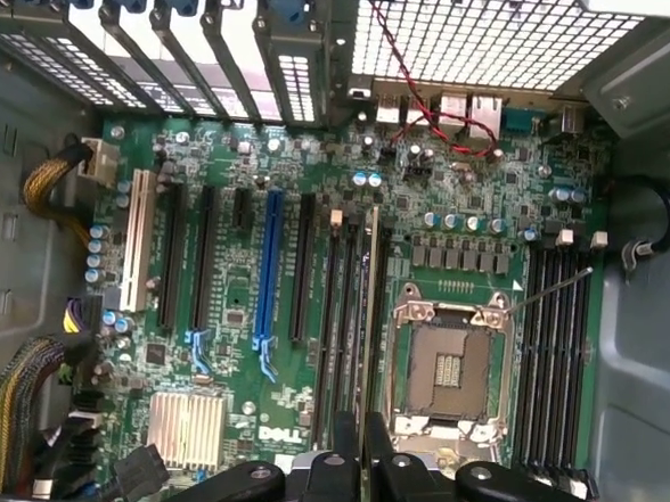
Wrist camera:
I need to know: is the spot at (515, 479) nearer the camera than the spot at (189, 173) is?
=> yes
What is the depth value of the socket @ (449, 372)?
=> approximately 278mm
Please estimate how far the socket @ (449, 372) lies from the spot at (17, 145).
=> approximately 270mm
Given the spot at (309, 57) and the spot at (17, 145), return the one closer to the camera.
=> the spot at (309, 57)
Please compute the straight-line distance between the spot at (435, 9) and the spot at (37, 304).
=> approximately 249mm
What is the distance between the camera and the spot at (568, 321)?
=> approximately 278mm
How far does the spot at (515, 479) sit from the spot at (568, 321)?
=> approximately 207mm
